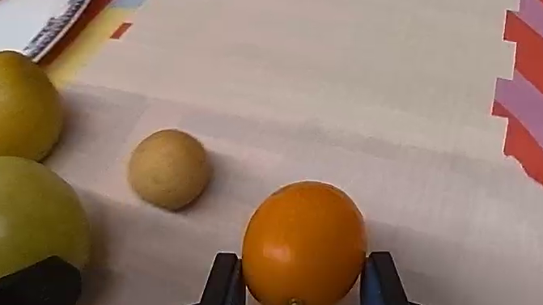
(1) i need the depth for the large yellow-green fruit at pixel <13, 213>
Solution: ~11.9 cm.
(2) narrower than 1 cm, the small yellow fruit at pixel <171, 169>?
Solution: Nope.
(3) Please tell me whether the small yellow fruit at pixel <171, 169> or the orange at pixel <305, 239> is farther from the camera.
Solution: The small yellow fruit.
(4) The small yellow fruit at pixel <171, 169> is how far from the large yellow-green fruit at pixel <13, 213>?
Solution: ~5.3 cm.
